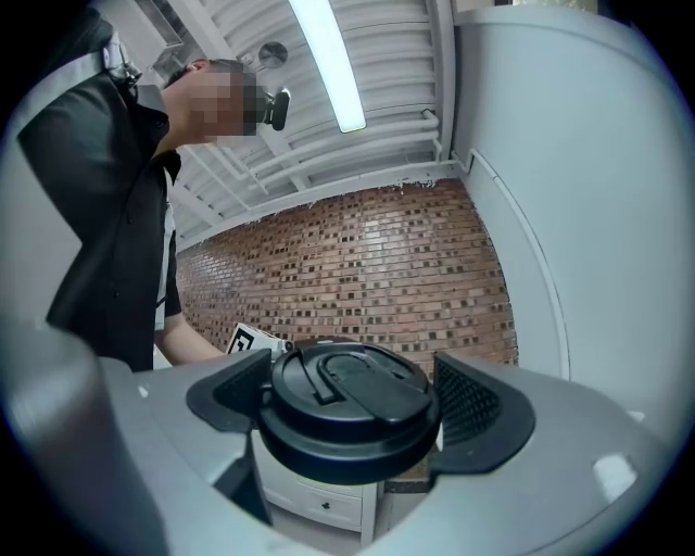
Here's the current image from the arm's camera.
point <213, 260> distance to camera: 6.1 ft
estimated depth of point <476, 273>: 3.1 ft
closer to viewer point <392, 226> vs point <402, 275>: Point <402, 275>
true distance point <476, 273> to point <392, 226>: 2.3 ft
